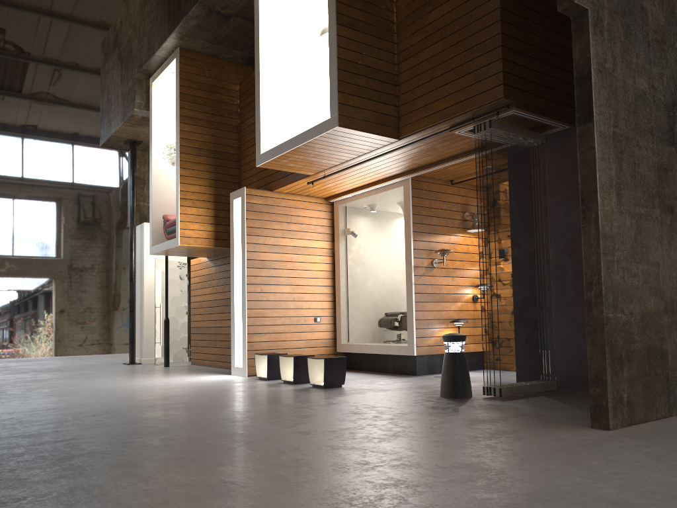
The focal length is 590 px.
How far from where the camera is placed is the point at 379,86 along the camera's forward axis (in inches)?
279

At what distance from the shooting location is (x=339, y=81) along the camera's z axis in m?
6.74

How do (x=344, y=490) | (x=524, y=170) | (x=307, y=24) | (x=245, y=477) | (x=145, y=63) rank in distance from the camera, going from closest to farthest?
(x=344, y=490) < (x=245, y=477) < (x=524, y=170) < (x=307, y=24) < (x=145, y=63)

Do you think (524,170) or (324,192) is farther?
(324,192)

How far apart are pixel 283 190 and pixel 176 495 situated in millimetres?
7416

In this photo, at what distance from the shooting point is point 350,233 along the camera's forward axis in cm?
1037

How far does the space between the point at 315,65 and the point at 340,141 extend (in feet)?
7.41

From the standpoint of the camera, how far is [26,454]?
3.90 m

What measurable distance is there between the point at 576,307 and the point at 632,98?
8.72 feet

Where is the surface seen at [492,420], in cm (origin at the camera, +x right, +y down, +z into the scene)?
(128, 114, 486)

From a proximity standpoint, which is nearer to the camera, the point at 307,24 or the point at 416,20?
the point at 416,20

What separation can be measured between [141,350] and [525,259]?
31.4 ft

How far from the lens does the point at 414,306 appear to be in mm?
8802

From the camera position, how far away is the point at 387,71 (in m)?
7.18

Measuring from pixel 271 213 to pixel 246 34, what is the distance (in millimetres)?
3078

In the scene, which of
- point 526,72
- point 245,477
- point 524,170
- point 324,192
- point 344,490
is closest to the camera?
point 344,490

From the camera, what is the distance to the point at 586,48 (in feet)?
14.9

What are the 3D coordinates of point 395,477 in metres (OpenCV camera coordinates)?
(0.31, 1.04, 3.13)

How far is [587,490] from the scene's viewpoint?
2.83 meters

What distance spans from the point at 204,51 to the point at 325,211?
3.62 meters

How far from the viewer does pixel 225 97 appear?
10.8m

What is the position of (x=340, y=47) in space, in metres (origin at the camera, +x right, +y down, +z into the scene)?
(0.02, -2.74, 6.79)

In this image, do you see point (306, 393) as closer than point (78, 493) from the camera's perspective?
No
